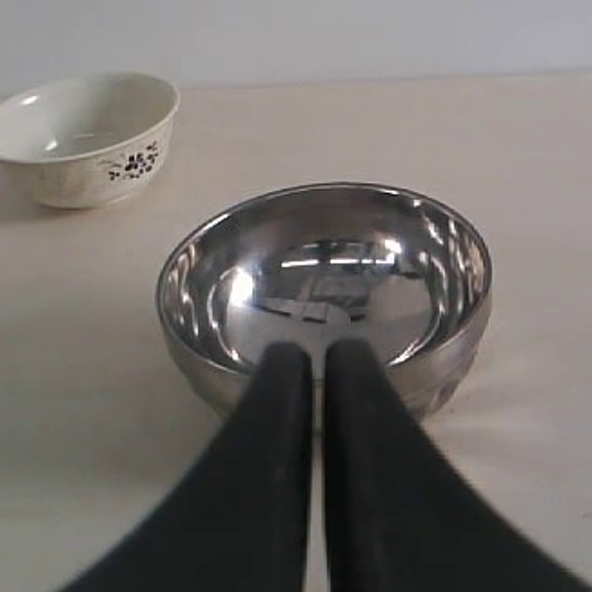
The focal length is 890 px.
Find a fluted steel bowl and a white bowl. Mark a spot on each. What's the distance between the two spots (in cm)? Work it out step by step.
Fluted steel bowl: at (324, 284), depth ~ 40.4 cm
White bowl: at (77, 138), depth ~ 61.2 cm
Offset across the image ~ 18.3 cm
Depth offset = 61.2 - 40.4 = 20.8 cm
Straight-line distance = sqrt(offset across the image**2 + depth offset**2) = sqrt(18.3**2 + 20.8**2) = 27.7 cm
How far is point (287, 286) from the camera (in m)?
0.404
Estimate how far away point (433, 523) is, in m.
0.074
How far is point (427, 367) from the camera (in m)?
0.325
